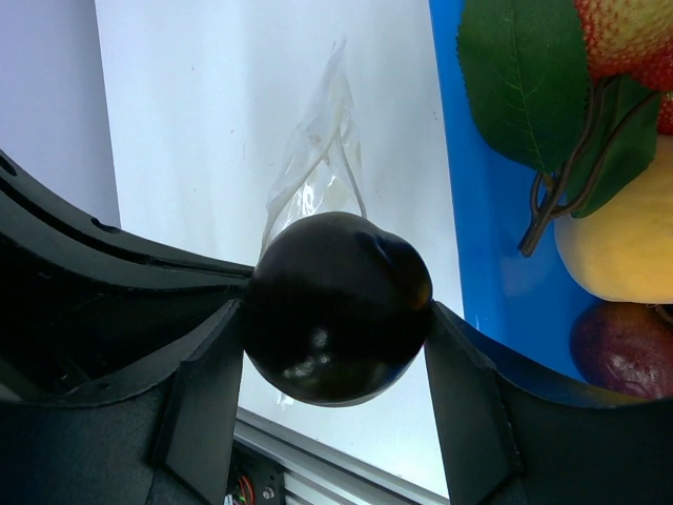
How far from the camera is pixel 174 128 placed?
0.537 metres

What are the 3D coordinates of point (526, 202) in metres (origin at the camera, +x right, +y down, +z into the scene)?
(0.085, -0.025, 0.188)

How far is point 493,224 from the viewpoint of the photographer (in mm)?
176

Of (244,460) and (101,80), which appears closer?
(244,460)

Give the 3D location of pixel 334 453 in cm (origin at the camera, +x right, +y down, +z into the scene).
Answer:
(-0.6, 20.9, 43.5)

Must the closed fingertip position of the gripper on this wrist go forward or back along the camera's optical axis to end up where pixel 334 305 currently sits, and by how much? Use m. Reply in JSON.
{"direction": "back", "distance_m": 0.031}

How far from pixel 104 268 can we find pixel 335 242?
0.065m

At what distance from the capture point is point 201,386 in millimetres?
94

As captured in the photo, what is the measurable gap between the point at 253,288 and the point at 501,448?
0.275 ft

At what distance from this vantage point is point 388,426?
38.5 centimetres

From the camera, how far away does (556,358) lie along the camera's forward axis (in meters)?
0.217

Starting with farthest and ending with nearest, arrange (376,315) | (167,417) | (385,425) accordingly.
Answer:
1. (385,425)
2. (376,315)
3. (167,417)

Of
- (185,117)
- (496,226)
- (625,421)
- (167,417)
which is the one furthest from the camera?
(185,117)

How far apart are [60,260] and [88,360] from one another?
3.7 cm

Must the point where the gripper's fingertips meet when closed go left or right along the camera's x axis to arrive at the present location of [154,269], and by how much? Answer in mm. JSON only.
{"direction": "left", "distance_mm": 57}

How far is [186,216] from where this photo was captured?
0.545 metres

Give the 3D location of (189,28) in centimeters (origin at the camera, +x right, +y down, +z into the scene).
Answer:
(-18.1, -27.3, 48.9)

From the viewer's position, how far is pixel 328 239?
12.6 centimetres

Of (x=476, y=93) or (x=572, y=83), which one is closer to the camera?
(x=572, y=83)

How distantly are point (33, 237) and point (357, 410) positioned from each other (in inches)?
14.20

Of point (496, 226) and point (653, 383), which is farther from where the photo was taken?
point (653, 383)

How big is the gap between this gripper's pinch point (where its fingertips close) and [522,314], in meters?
0.096

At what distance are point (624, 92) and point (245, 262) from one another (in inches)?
15.49

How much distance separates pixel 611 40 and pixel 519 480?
0.116 m

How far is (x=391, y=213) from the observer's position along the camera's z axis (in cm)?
34.8

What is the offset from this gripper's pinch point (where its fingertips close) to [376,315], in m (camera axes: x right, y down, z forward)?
(0.012, -0.003, -0.031)

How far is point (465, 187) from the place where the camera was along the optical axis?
0.178 m
